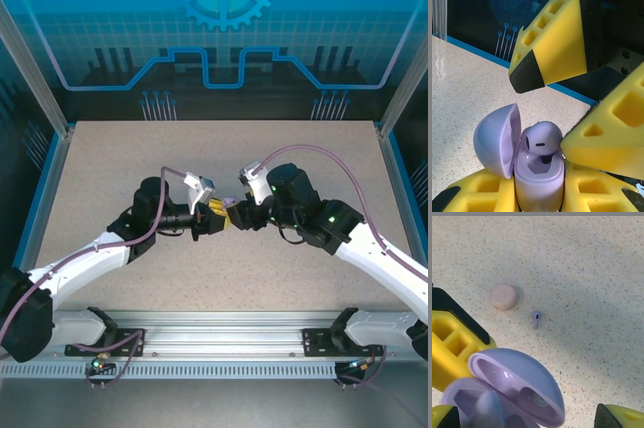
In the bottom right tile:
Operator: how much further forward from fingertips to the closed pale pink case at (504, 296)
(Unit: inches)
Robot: approx. 13.4in
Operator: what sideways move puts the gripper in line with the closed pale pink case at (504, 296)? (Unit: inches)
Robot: 1.5in left
